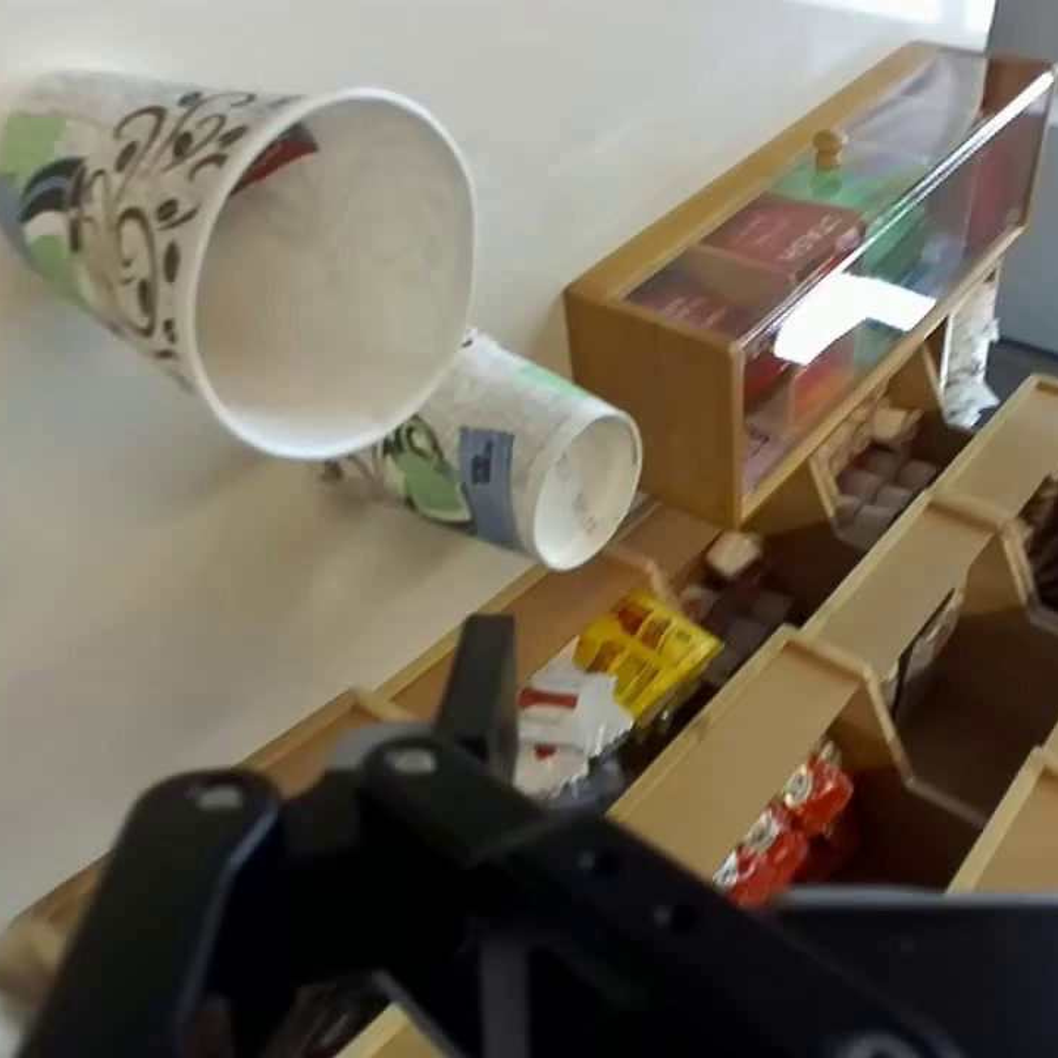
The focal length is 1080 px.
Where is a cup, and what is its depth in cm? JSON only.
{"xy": [284, 321], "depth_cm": 30.5}
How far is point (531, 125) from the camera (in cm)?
44.1
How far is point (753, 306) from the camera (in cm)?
49.5
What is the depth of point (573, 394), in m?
0.365
